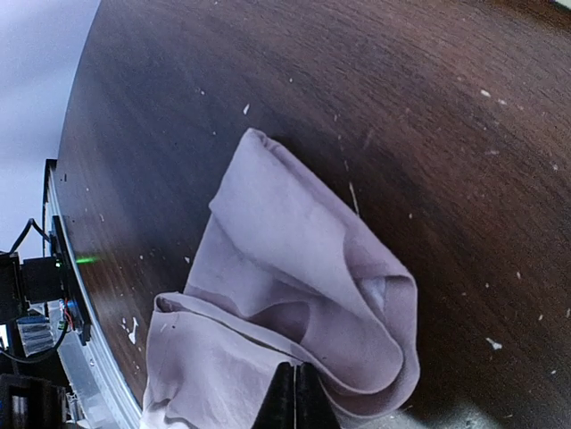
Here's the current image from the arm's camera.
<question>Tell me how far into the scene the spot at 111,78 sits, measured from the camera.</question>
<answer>The estimated depth of the spot at 111,78 from the camera is 220 millimetres.</answer>
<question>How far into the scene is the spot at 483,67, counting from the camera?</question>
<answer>The spot at 483,67 lies at roughly 66 millimetres from the camera.</answer>
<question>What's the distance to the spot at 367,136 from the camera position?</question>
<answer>As far as I can tell, the spot at 367,136 is 90 millimetres from the camera.</answer>
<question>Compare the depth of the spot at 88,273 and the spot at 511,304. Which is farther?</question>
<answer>Of the spot at 88,273 and the spot at 511,304, the camera is farther from the spot at 88,273.</answer>
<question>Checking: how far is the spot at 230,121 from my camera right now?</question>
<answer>The range from the camera to the spot at 230,121 is 126 millimetres.</answer>
